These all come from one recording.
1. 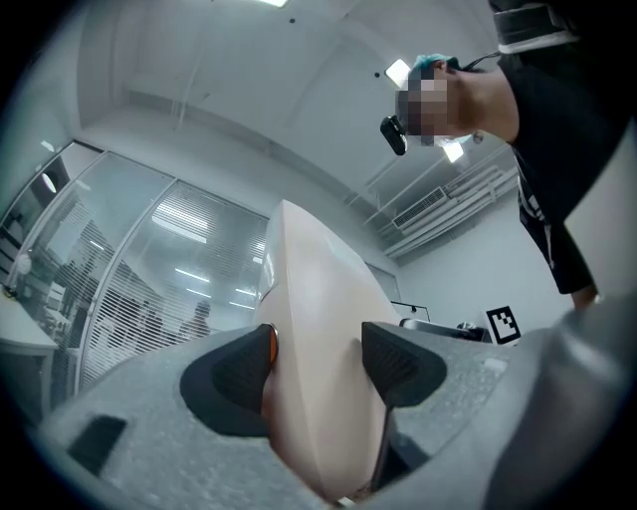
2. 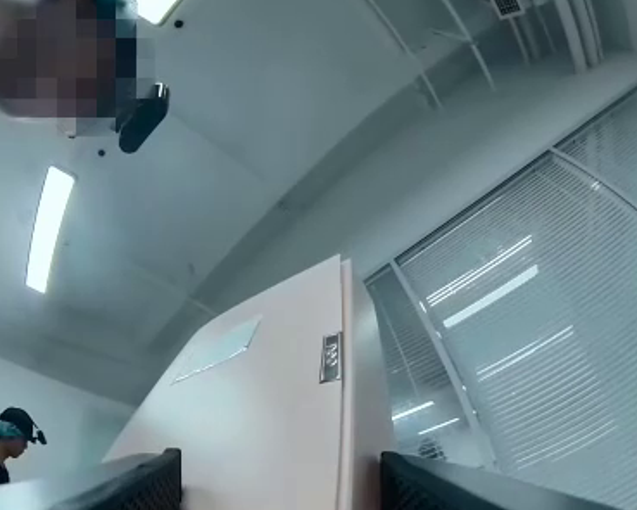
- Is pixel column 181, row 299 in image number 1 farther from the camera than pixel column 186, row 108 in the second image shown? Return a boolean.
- false
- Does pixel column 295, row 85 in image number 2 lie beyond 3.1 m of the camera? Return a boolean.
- false
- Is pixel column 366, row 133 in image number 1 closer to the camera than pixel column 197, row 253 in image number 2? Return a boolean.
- true
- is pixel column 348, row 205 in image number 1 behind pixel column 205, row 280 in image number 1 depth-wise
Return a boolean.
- true
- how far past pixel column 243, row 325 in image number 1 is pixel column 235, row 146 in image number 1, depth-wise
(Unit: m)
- approx. 0.77 m
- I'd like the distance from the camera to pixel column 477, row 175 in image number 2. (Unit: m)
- approx. 1.45 m
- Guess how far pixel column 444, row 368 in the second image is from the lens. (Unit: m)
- approx. 0.98 m
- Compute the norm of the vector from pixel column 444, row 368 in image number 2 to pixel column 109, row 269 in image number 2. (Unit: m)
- approx. 3.04 m
